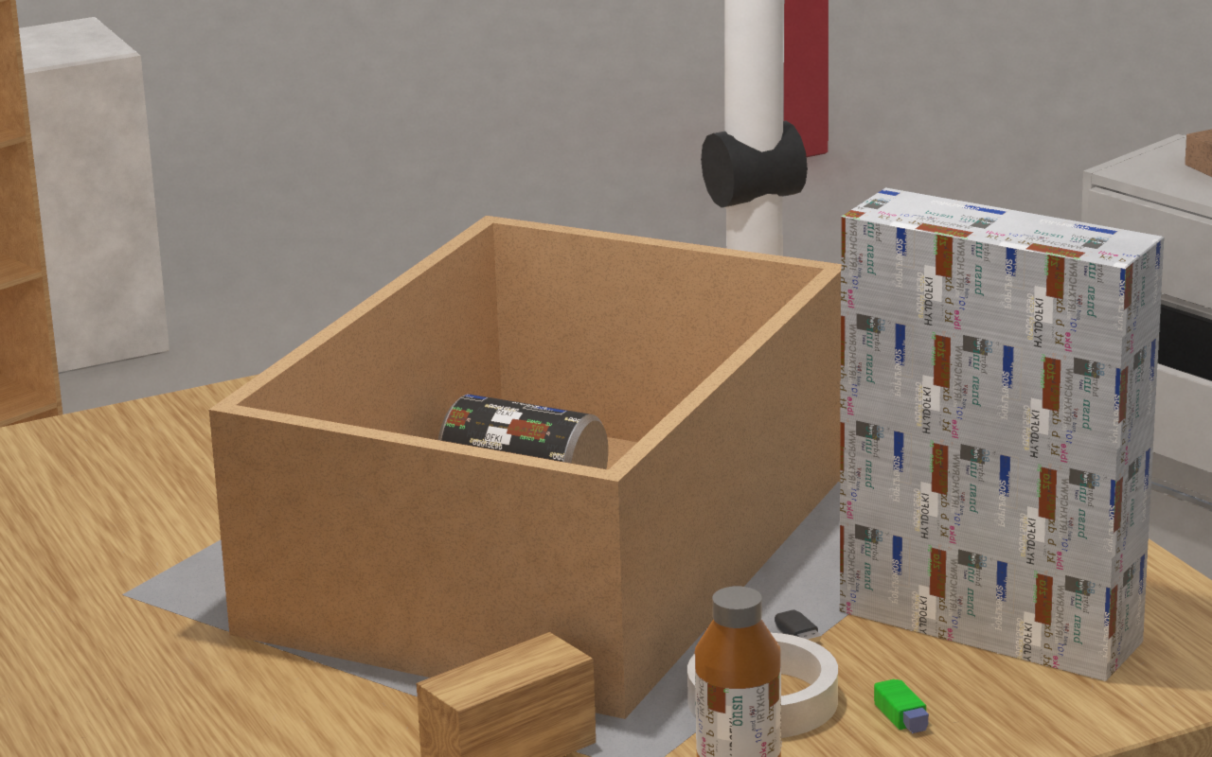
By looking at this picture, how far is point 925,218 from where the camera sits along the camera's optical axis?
1.840 m

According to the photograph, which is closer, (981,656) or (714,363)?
(981,656)

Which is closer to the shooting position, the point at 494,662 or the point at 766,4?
the point at 494,662

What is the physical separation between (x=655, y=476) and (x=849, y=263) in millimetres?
190

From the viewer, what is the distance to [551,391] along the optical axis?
224.2 centimetres

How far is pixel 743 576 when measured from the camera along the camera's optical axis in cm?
200.0

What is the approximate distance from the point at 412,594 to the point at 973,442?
0.381 m

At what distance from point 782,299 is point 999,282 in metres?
0.340

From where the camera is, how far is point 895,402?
1877 mm

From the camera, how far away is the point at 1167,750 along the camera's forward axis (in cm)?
180.5

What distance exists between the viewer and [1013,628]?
6.200 feet

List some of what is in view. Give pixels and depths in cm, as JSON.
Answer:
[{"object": "plug", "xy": [797, 625], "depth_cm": 192.8}]

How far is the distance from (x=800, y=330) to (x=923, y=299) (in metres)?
0.207

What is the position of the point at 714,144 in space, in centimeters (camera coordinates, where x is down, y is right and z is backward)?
(-18.7, 8.6, -226.7)

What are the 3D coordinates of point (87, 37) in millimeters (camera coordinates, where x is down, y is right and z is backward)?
(-474, -720, -3957)

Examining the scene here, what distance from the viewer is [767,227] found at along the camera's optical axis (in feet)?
7.487

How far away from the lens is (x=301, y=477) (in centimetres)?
188.0

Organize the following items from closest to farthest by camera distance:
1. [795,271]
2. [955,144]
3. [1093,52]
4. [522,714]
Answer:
[522,714], [795,271], [955,144], [1093,52]
